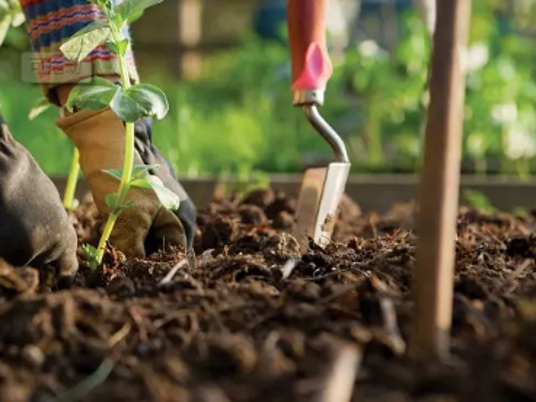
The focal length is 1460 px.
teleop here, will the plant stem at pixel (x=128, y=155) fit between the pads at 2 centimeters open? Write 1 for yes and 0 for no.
1
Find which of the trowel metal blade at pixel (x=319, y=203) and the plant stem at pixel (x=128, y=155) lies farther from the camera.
the trowel metal blade
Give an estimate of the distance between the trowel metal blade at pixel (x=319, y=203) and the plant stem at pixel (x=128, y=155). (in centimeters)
about 26.4 centimeters
